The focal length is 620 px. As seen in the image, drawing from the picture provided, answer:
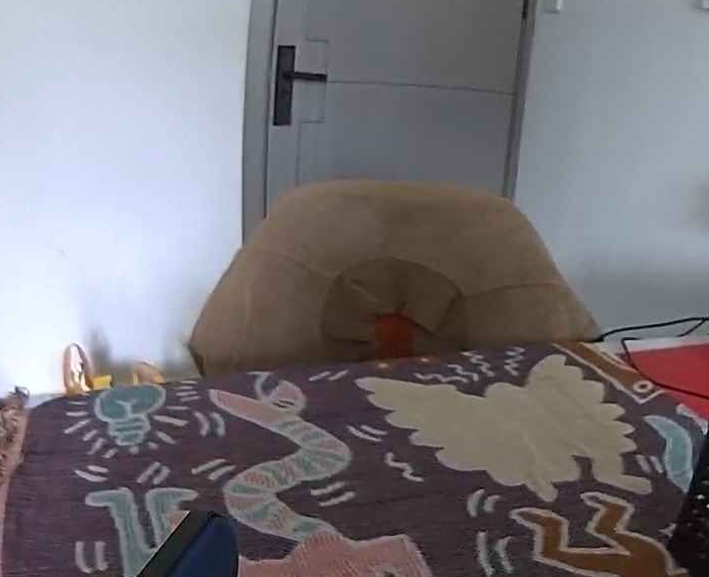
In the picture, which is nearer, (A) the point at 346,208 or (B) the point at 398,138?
(A) the point at 346,208

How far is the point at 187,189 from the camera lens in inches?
69.34

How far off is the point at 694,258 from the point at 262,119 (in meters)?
1.22

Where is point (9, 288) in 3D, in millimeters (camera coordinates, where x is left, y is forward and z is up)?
(1085, 1715, 19)

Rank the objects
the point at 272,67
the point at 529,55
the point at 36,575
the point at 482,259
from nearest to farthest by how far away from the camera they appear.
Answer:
the point at 36,575, the point at 482,259, the point at 272,67, the point at 529,55

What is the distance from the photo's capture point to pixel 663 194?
1.27 metres

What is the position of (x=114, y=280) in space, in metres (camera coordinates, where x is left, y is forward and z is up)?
(0.740, 1.797, 0.033)

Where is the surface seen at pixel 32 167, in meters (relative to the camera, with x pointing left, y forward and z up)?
(0.955, 1.615, 0.355)

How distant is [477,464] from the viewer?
1.713 ft

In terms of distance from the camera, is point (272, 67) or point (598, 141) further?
point (272, 67)

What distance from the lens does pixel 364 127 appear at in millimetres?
1820

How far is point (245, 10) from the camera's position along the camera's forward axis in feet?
5.31

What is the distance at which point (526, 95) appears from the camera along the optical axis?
6.140ft

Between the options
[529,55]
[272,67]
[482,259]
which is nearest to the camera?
[482,259]

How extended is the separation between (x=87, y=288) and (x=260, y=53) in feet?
2.79

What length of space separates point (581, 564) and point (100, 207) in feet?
5.45

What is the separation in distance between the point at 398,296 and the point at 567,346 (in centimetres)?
25.9

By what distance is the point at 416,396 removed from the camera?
633mm

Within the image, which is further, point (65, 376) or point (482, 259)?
point (65, 376)

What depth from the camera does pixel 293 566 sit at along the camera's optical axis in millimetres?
405

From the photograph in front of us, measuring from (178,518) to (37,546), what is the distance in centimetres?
12.0

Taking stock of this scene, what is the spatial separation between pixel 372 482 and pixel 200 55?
1471mm

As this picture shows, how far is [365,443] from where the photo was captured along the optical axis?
0.56 meters
